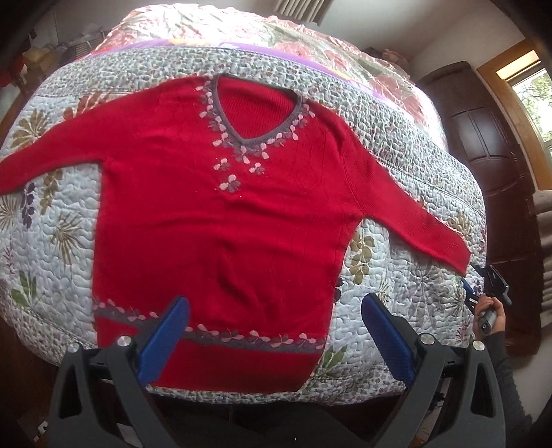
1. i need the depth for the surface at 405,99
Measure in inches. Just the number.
32.1
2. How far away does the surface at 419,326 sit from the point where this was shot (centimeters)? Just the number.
42.8
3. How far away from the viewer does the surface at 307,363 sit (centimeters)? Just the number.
33.1
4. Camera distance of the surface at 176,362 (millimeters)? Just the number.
279
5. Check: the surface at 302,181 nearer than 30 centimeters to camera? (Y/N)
N
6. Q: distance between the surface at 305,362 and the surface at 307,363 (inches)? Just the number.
0.2
